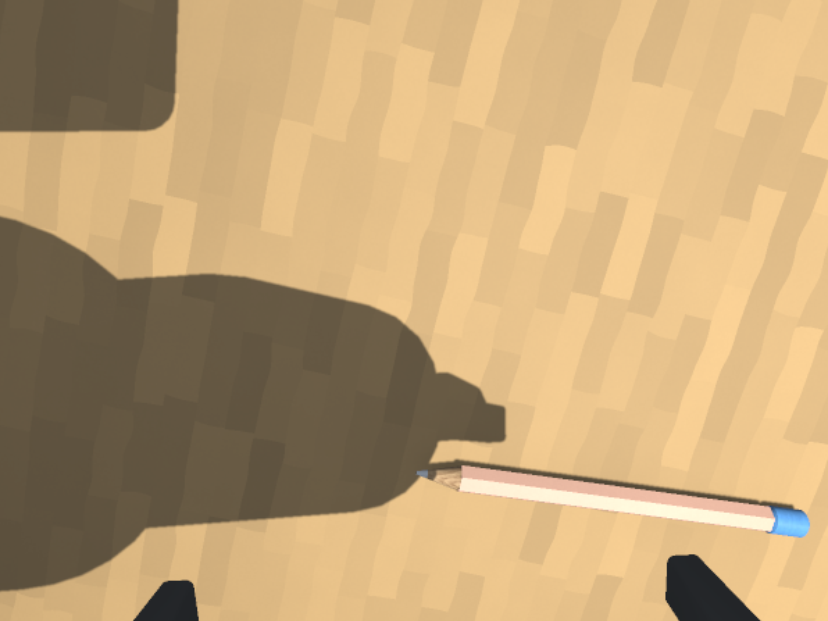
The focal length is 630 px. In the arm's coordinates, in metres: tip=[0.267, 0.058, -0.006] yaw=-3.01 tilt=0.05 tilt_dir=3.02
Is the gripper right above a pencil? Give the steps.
Pencil: at (621, 499)
Going straight down, the gripper lands at: (411, 442)
Error right in the image ≈ 0.058 m
Error up in the image ≈ -0.019 m
Image right, in the arm's axes = (cos(yaw), sin(yaw)) = (cos(-3.01), sin(-3.01)) = (-0.991, -0.131)
Image up, in the arm's axes = (-sin(yaw), cos(yaw)) = (0.131, -0.991)
Move = error right × image right + error up × image up = 0.058 × (-0.991, -0.131) + (-0.019) × (0.131, -0.991) = (-0.060, 0.011) m
Target = tip + move = (0.267, 0.058) + (-0.060, 0.011) = (0.207, 0.069) m
Length of the move = √((-0.060)² + 0.011²) = 0.061 m
Lined up (within 0.02 m)? 0.061 ≥ 0.02, so no
